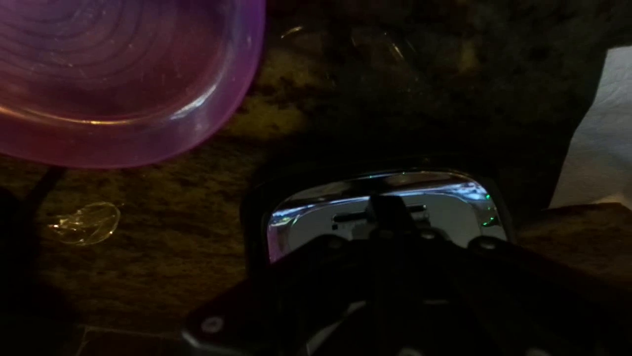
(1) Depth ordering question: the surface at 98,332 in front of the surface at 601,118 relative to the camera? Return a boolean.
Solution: false
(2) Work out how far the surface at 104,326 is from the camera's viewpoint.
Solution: 455 millimeters
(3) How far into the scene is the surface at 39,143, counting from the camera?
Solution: 186 millimeters
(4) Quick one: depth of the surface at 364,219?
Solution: 208 millimeters
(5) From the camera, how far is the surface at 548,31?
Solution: 190 millimeters
